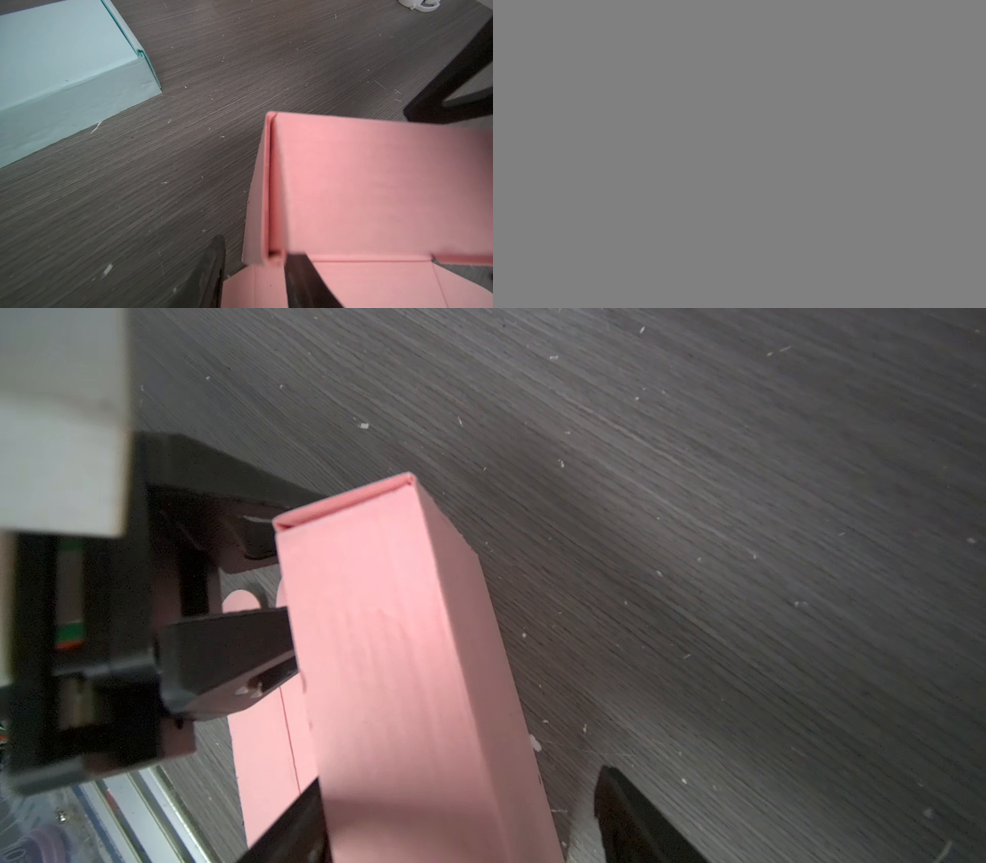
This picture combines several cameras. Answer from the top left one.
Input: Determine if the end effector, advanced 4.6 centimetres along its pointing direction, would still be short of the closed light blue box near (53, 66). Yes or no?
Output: yes
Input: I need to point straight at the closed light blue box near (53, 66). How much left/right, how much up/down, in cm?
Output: left 15.0 centimetres, up 8.0 centimetres
